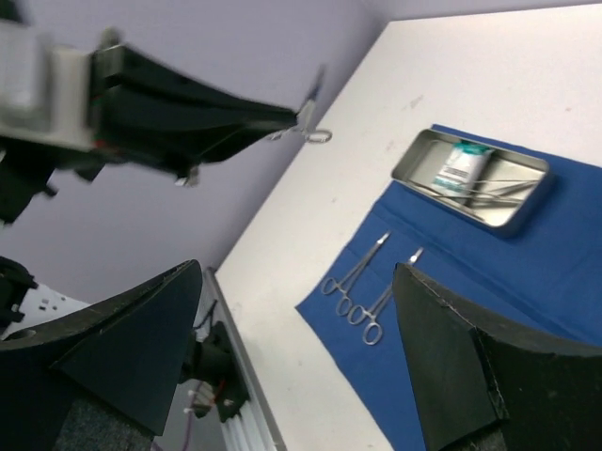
real distance the surface at (277, 380) to the surface at (299, 195)	35.2 centimeters.
camera depth of the surface at (277, 380)	56.7 centimeters.
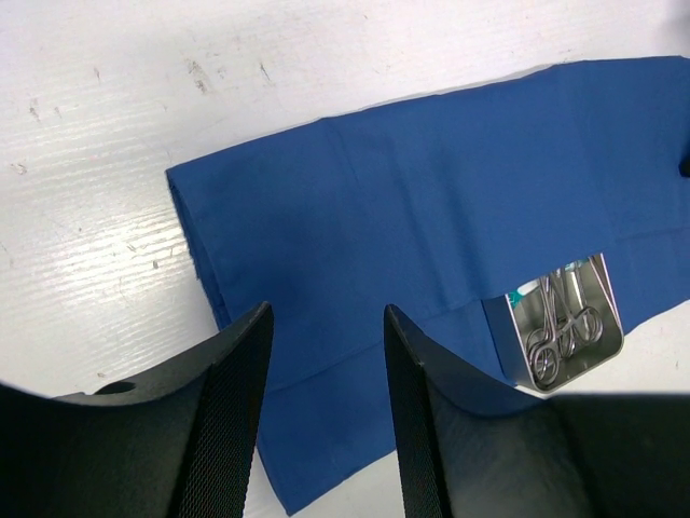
real distance the surface at (596, 67) to the surface at (154, 228)	35.4 centimeters.
camera depth of the surface at (623, 241)	34.3 centimeters.
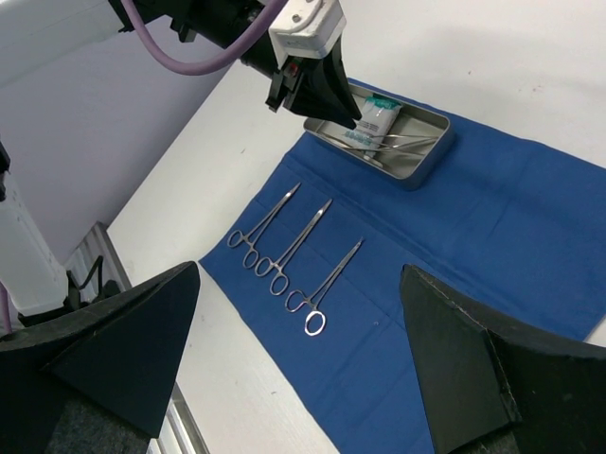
real distance the surface at (151, 273) to the surface at (514, 28)	64.0 centimeters.
camera depth of the surface at (463, 241)	37.3 centimeters.
